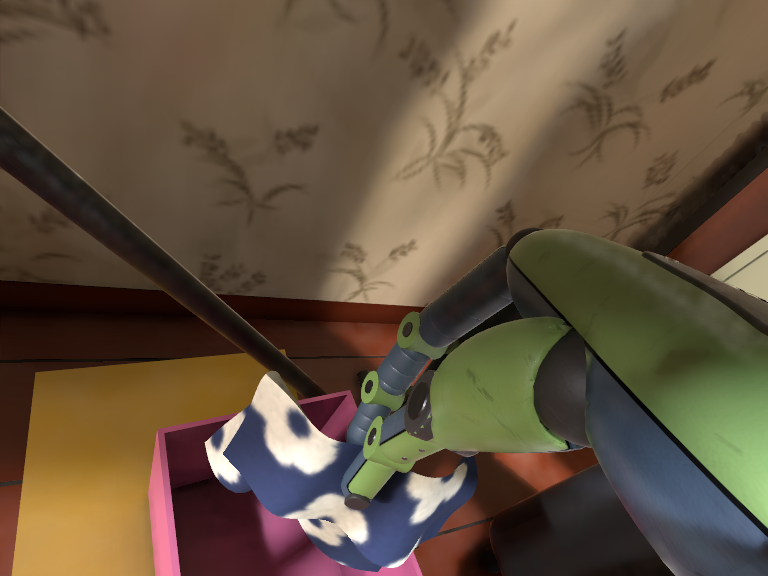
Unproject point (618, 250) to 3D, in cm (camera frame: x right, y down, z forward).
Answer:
(5.2, -0.8, 9.0)

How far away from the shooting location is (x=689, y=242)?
0.775 meters

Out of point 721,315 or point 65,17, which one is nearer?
point 721,315

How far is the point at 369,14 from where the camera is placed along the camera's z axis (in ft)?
1.278

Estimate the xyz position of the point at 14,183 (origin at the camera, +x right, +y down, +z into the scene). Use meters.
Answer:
(-0.383, -0.108, 0.418)

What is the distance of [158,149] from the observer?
0.432 meters

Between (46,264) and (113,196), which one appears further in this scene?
(46,264)

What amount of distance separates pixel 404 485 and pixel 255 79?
39.9 centimetres

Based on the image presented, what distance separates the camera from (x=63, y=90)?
0.368m

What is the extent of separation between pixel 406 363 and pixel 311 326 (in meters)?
0.595

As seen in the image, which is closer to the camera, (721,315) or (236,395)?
(721,315)

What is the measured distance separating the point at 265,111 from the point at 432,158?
0.726ft

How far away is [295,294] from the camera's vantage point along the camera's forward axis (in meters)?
0.679

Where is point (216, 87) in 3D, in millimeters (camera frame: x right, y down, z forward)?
(-167, -200, 401)

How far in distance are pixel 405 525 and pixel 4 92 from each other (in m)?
0.478

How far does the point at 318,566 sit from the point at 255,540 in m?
0.051

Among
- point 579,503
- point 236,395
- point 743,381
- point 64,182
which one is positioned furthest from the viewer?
point 579,503

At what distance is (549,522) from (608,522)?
76 millimetres

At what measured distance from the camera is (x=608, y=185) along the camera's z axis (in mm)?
687

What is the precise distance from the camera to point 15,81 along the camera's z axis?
353 millimetres

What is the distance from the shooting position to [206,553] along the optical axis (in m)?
0.278

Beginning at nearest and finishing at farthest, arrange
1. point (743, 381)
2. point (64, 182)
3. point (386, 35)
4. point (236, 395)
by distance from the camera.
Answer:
1. point (743, 381)
2. point (64, 182)
3. point (236, 395)
4. point (386, 35)

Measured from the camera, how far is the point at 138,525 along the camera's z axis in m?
0.275
